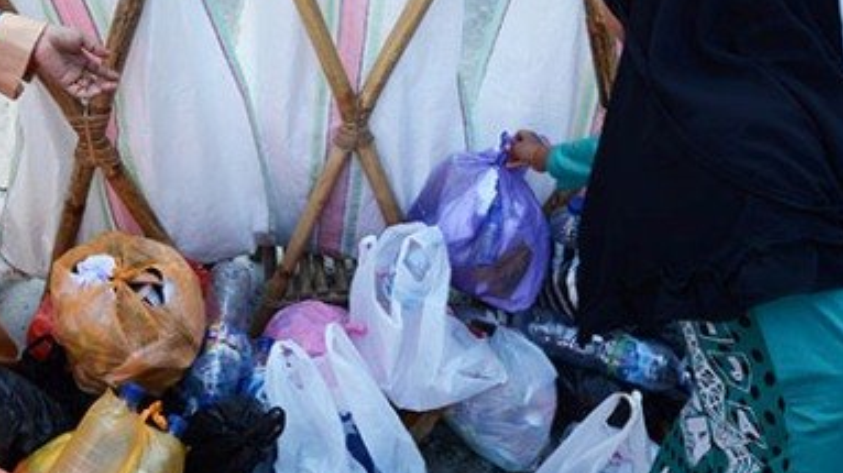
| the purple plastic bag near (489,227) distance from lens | 1.48 metres |
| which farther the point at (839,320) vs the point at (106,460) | the point at (106,460) |
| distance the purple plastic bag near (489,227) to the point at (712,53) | 0.68 metres |
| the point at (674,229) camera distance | 0.85 metres |
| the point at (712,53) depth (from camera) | 0.83 metres |
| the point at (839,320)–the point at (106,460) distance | 0.86 metres |
